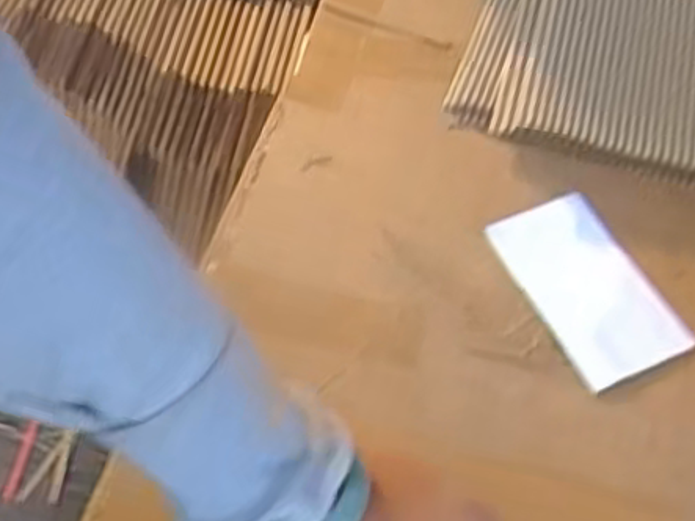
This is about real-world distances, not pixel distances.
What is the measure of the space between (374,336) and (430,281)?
53 millimetres

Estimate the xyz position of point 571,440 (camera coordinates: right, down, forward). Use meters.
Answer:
(0.128, 0.103, 0.589)

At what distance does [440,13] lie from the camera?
775 millimetres

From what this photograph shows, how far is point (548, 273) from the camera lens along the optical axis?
0.640 metres

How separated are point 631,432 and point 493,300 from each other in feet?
0.367

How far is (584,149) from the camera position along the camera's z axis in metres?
0.688

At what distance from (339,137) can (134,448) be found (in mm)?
393

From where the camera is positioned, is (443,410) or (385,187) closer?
(443,410)

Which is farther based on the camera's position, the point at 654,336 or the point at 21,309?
the point at 654,336

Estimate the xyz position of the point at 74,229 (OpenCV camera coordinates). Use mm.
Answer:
(-82, -9, 296)

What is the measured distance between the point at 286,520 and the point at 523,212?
1.191ft

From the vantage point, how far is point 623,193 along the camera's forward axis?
68.3cm

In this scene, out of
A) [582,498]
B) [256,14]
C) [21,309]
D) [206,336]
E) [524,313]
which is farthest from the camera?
[256,14]

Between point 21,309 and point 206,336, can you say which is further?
point 206,336

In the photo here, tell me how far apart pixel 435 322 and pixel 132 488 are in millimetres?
210

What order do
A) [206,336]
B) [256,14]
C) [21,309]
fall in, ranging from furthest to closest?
[256,14] > [206,336] > [21,309]

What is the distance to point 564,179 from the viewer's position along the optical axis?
2.264 feet

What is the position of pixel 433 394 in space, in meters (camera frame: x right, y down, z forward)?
(0.051, 0.080, 0.609)

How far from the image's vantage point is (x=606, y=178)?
68.5 cm

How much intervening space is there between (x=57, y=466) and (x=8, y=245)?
1163 mm

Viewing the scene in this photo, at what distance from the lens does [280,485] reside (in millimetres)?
355

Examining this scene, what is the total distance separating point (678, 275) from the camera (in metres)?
0.662

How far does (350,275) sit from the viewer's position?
0.646m
